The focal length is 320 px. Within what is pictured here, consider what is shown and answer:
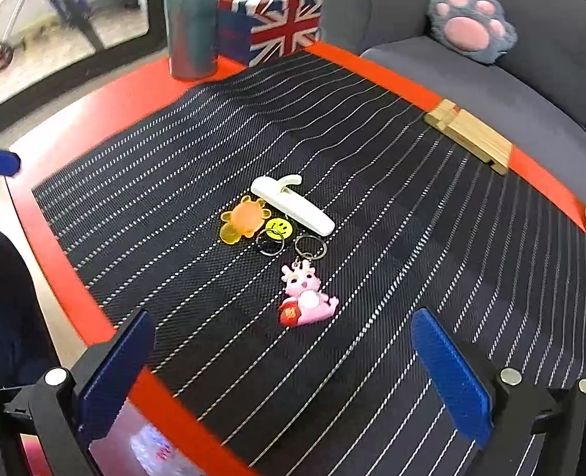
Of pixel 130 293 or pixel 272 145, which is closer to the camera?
pixel 130 293

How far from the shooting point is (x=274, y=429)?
0.162 metres

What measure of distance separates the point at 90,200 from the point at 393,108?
36.8cm

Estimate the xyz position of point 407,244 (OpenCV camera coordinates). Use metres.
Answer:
(0.093, 0.006, 0.247)

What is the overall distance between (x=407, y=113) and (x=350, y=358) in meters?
0.325

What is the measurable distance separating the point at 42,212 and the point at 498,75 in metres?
1.059

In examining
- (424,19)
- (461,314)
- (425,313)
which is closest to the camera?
(425,313)

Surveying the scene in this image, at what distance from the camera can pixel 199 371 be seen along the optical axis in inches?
6.92

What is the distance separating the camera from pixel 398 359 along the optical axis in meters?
0.197

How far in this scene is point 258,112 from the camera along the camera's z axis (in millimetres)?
314

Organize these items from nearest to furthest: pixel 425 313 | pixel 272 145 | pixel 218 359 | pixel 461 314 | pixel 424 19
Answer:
pixel 425 313
pixel 218 359
pixel 461 314
pixel 272 145
pixel 424 19

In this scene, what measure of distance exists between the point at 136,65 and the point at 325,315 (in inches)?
62.38

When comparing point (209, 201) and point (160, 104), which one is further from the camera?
point (160, 104)

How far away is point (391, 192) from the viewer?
0.896ft

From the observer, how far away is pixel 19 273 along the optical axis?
0.814 feet

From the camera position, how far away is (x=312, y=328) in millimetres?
203

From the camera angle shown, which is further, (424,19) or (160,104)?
(424,19)

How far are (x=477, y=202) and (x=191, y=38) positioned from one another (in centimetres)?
37.9

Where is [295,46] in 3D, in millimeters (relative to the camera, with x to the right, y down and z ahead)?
(7, -303, 437)

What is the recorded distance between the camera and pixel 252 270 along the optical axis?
0.222m

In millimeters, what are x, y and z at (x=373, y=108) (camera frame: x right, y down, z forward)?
(102, -160, 365)

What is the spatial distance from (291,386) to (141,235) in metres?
0.154

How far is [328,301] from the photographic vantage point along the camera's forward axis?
8.16 inches
